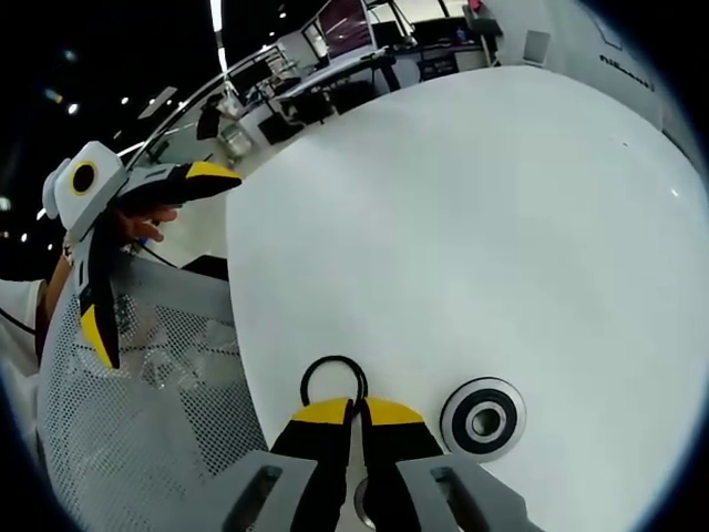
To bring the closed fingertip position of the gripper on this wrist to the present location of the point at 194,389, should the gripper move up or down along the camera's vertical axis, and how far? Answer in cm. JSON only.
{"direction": "down", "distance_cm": 3.0}

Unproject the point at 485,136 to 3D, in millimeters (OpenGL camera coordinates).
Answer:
(151, 172, -205)

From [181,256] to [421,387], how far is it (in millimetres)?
2832

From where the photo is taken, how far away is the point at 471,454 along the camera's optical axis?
74mm

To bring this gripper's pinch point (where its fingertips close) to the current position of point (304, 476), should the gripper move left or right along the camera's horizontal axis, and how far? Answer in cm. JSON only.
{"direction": "left", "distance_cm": 1.8}

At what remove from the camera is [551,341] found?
9.6cm

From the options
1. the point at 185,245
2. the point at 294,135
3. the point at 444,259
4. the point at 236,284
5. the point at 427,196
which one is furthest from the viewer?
the point at 294,135

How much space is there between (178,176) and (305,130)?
337.7 centimetres

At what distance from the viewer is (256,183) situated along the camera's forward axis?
361 millimetres

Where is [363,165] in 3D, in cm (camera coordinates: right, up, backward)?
(0.8, 13.7, -24.9)

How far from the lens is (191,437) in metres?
0.118

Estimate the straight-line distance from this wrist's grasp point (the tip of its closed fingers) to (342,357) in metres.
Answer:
0.025

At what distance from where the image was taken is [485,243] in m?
0.143

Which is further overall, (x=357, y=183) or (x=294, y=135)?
(x=294, y=135)

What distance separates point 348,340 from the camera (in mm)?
146

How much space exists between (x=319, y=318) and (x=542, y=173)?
0.784 ft

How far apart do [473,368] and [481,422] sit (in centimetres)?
3.4

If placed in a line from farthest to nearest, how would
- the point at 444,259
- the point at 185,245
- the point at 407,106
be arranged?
the point at 185,245
the point at 407,106
the point at 444,259

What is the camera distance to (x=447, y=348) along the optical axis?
0.121 m

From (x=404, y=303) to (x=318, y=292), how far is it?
6.7 cm

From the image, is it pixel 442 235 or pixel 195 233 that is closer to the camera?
pixel 442 235

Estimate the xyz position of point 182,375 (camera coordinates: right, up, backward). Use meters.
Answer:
(-0.152, -0.080, -0.150)

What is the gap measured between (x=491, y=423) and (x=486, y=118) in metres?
0.349

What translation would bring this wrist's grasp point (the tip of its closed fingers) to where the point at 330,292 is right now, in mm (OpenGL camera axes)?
(-24, 55, -46)

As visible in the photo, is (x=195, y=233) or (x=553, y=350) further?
(x=195, y=233)

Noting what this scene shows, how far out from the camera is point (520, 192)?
0.152 m

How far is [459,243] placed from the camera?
15.1 centimetres
